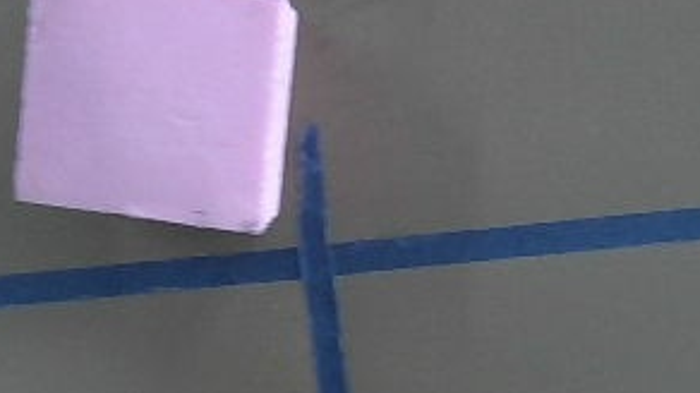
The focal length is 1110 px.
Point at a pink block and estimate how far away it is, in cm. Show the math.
Pixel: (154, 118)
Edge pixels: (24, 83), (285, 115)
Span in pixels = √((285 − 24)² + (115 − 83)²) = 263 px
Real span ≈ 6.6 cm
Distance = focal length × real span ÷ span in pixels = 1110 × 6.6 ÷ 263 = 27.9 cm
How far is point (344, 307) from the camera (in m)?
0.336
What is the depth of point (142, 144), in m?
0.276
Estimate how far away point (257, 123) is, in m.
0.274
